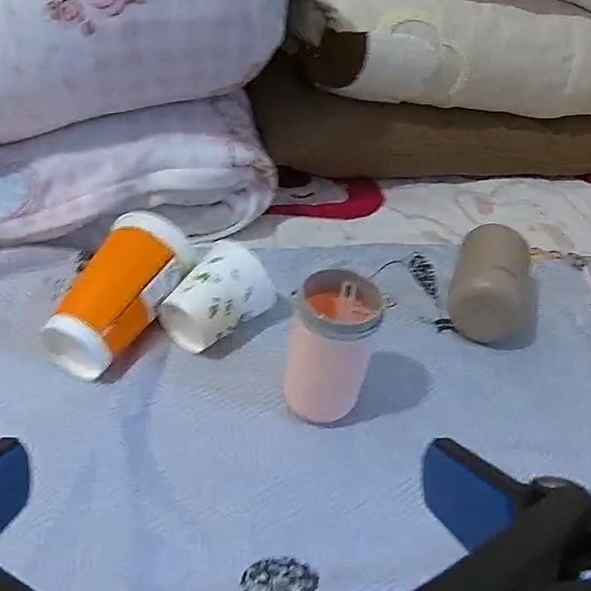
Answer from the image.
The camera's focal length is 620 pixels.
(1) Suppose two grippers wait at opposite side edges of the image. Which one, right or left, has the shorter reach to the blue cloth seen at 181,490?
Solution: left
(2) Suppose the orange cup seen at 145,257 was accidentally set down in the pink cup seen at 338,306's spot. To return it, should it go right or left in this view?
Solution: left
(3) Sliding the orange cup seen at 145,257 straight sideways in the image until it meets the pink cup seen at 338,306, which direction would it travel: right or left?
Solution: right
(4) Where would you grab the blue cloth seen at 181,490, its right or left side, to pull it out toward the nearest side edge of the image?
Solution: left
